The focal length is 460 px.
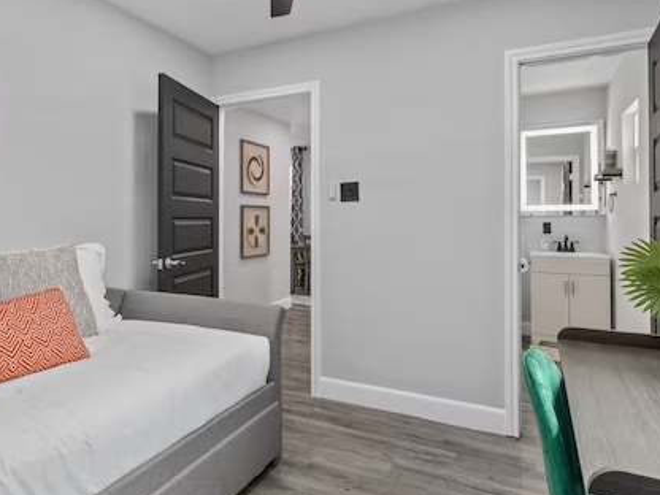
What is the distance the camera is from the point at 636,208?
3.47m

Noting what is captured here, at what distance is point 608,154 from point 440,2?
233 cm

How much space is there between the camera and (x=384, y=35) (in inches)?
115

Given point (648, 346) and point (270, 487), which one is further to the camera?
point (270, 487)

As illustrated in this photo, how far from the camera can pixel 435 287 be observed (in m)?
2.90

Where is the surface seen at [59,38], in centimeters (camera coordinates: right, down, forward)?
(-146, -113, 230)

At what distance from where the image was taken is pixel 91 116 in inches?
98.8

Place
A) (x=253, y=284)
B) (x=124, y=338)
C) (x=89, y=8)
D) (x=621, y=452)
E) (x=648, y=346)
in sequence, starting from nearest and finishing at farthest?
(x=621, y=452) < (x=648, y=346) < (x=124, y=338) < (x=89, y=8) < (x=253, y=284)

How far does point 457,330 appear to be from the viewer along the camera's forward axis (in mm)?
2864

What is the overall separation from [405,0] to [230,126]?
273 centimetres

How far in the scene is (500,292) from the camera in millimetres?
2752

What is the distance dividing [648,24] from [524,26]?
57cm

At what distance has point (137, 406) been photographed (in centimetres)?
144

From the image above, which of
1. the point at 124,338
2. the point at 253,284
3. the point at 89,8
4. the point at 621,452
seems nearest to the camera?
the point at 621,452

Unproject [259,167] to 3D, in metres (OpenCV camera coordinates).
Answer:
(-0.86, -0.97, 5.42)

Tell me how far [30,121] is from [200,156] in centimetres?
114

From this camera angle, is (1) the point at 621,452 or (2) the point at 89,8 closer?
(1) the point at 621,452

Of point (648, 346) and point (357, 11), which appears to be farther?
point (357, 11)

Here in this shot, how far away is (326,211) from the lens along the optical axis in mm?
3159

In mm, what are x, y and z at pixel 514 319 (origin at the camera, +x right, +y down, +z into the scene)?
(1028, 397, 2734)

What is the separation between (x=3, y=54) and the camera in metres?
2.03

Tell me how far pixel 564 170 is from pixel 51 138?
15.2 feet

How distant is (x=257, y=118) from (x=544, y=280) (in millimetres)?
3515
